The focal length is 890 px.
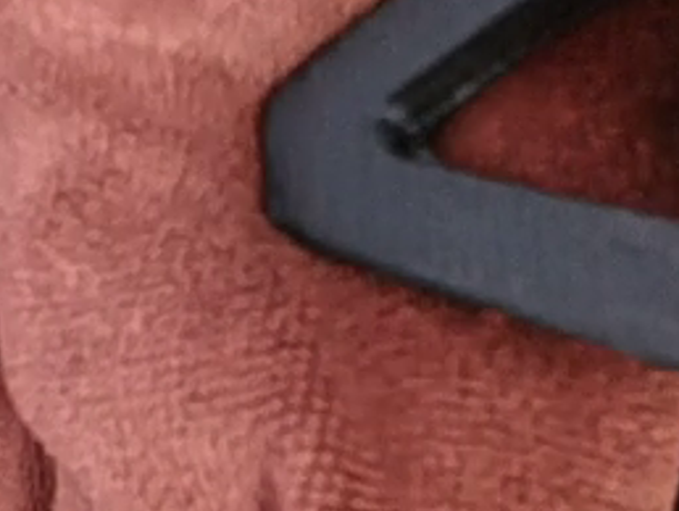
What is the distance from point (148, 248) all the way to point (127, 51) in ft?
0.066

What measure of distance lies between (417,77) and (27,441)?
0.228ft

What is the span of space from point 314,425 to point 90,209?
31 mm

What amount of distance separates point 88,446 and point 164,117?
3.3 cm

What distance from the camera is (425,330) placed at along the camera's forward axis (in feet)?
0.257

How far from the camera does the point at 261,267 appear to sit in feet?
0.270

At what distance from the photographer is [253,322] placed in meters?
0.081

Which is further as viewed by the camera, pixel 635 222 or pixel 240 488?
pixel 240 488

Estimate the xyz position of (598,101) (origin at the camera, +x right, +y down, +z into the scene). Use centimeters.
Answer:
(2.4, -1.4, 7.8)

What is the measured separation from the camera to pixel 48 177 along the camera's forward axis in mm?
88

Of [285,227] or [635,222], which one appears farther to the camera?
[285,227]

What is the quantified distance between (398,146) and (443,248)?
1.1 centimetres

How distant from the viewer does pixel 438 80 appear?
2.87 inches

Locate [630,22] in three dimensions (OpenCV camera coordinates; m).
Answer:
(0.027, -0.022, 0.079)

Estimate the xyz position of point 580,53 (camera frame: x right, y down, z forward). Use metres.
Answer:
(0.022, -0.019, 0.078)

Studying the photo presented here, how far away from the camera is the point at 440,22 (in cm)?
7.0

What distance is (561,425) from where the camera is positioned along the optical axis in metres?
0.075

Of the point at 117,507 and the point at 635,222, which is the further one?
the point at 117,507

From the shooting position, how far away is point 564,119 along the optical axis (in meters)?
0.078

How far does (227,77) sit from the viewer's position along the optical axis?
8.4cm

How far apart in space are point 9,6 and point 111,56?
0.019 metres
